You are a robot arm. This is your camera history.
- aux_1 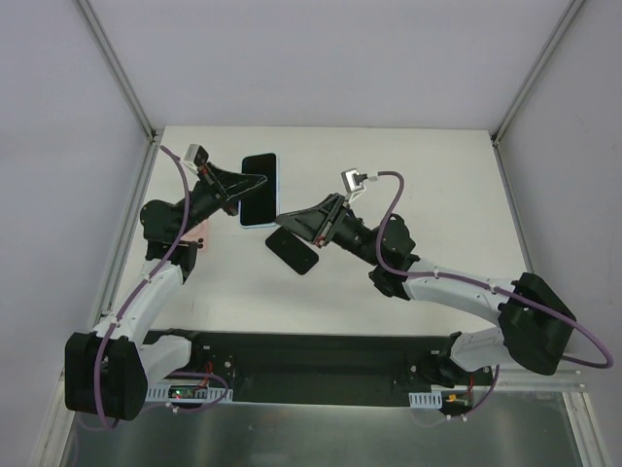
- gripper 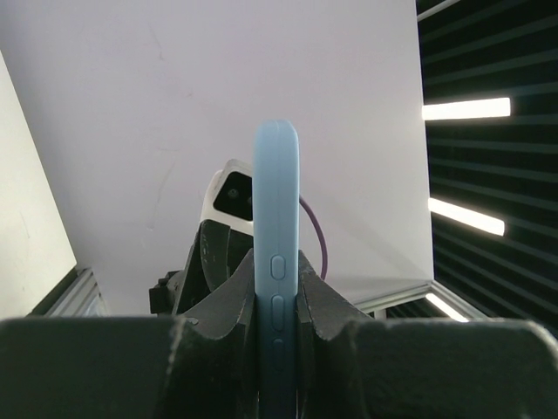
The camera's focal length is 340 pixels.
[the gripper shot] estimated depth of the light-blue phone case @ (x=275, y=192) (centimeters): 9
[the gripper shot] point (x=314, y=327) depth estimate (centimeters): 7
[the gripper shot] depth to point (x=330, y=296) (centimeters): 9
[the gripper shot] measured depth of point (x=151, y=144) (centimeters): 78
